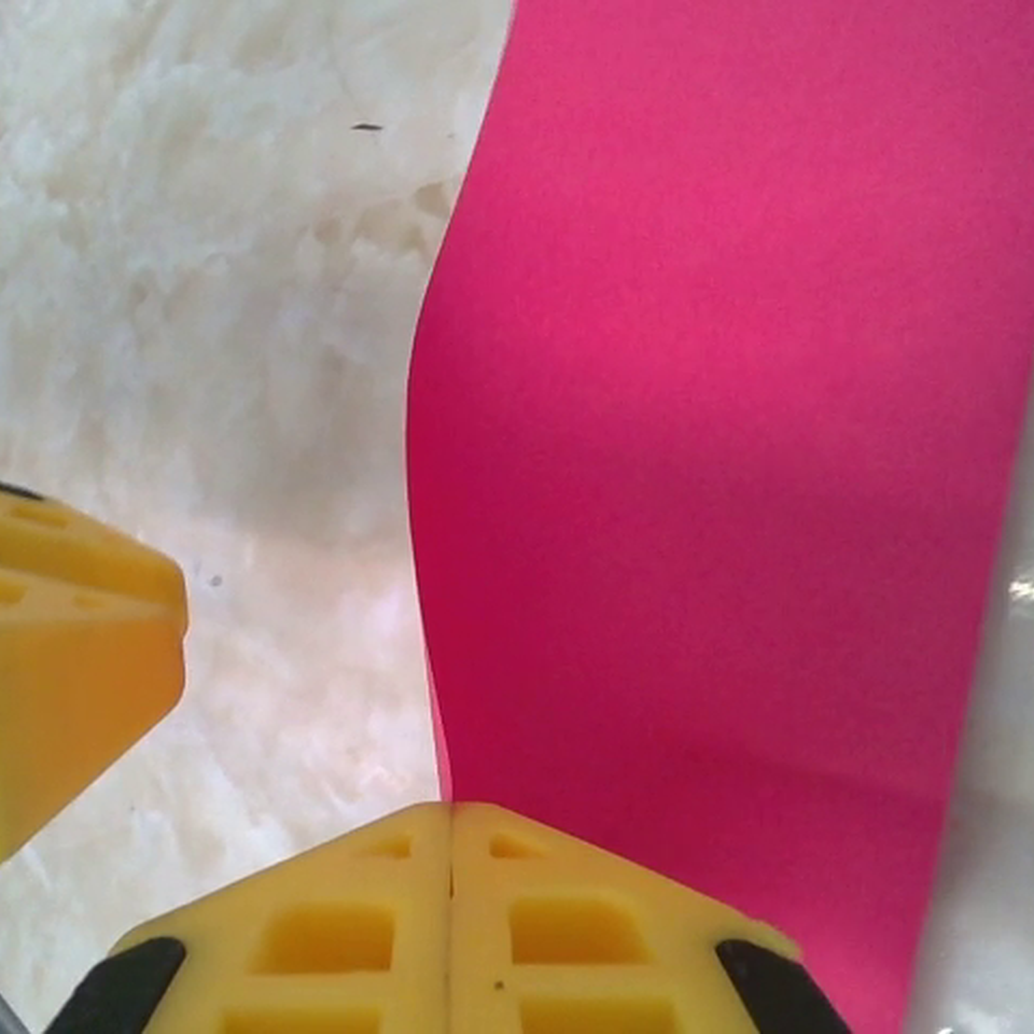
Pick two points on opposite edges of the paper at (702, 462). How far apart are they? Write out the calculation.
Physical size ≈ 11.8 cm
Opposite edges: (409, 405), (1001, 521)
Size in pixels = √((1001 - 409)² + (521 - 405)²) = 603 px
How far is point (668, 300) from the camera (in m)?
0.154
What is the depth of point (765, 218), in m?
0.143
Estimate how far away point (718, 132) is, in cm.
15.0
